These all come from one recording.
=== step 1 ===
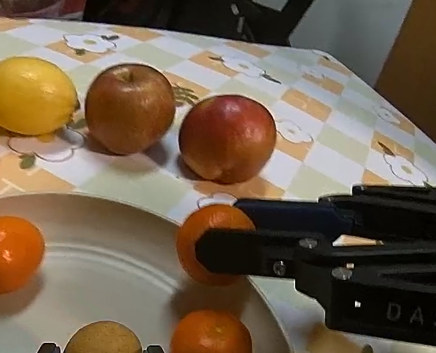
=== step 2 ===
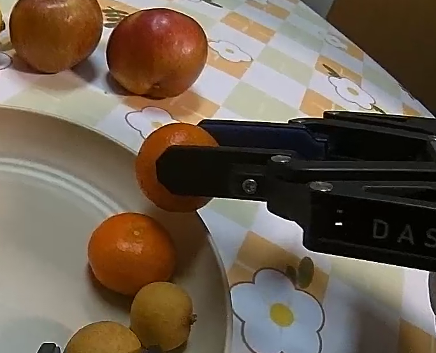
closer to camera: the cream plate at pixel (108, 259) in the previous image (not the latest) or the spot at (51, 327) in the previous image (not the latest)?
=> The spot at (51, 327) in the previous image (not the latest)
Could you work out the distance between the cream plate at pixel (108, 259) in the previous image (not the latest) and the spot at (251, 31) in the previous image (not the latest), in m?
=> 1.152 m
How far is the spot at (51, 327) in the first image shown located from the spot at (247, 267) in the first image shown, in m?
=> 0.093 m
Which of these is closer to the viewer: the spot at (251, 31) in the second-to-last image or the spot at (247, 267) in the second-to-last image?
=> The spot at (247, 267) in the second-to-last image
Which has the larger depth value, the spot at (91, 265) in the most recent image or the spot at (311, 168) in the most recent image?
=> The spot at (91, 265) in the most recent image
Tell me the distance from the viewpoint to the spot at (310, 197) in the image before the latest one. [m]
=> 0.371 m
